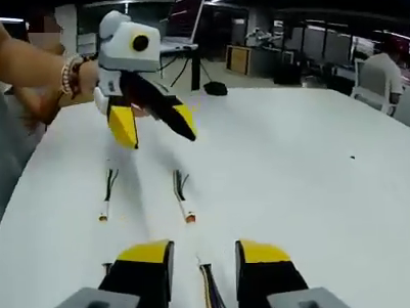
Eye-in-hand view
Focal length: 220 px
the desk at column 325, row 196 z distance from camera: 26.8 centimetres
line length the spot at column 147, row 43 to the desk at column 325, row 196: 31.6 centimetres
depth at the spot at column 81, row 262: 16.6 centimetres
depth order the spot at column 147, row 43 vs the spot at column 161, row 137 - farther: The spot at column 161, row 137
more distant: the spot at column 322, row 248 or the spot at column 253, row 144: The spot at column 253, row 144
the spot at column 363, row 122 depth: 56.4 centimetres
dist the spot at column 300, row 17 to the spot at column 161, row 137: 546.2 centimetres
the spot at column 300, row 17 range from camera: 408.8 centimetres
